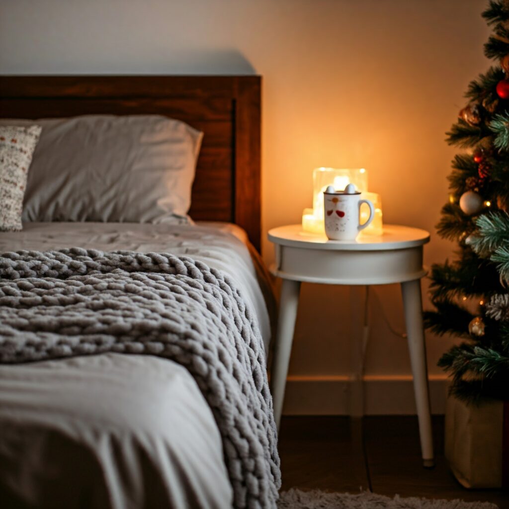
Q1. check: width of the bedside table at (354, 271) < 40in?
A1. Yes

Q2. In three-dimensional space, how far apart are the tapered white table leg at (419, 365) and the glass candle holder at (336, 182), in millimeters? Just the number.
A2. 444

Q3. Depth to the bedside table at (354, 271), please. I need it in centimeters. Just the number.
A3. 206.6

